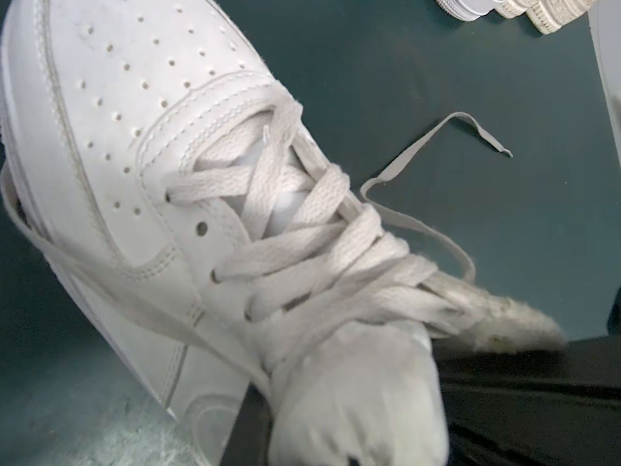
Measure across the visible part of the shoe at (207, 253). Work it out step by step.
Real size ≈ 8.3 cm
Opposite edges: (116, 351), (315, 140)
Size in pixels = √((315 − 116)² + (351 − 140)²) = 290 px
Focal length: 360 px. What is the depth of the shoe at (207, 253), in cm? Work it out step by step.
Depth = focal length × real size ÷ size in pixels = 360 × 8.3 ÷ 290 = 10.3 cm
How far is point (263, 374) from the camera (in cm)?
8.5
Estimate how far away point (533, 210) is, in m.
0.335
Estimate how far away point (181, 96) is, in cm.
11.2
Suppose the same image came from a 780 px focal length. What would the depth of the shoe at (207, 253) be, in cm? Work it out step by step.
Depth = focal length × real size ÷ size in pixels = 780 × 8.3 ÷ 290 = 22.3 cm
